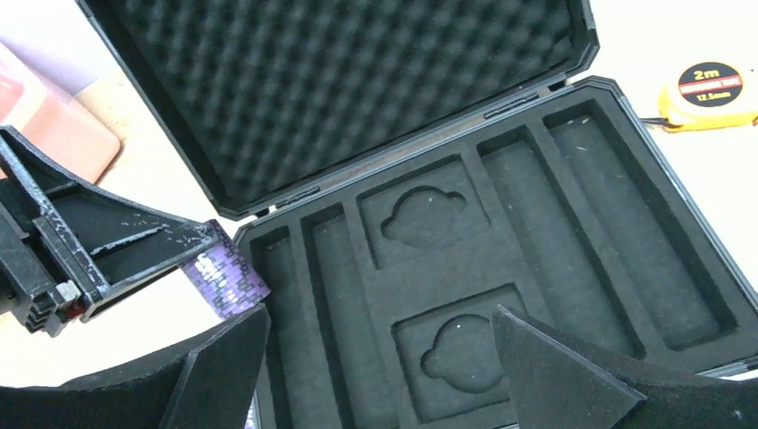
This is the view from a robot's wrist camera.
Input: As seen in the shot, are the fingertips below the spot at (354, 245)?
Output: yes
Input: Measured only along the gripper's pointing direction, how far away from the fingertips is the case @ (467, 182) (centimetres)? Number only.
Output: 15.9
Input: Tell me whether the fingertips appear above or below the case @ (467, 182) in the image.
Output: below
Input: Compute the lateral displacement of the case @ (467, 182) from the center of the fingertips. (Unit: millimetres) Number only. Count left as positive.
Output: -68
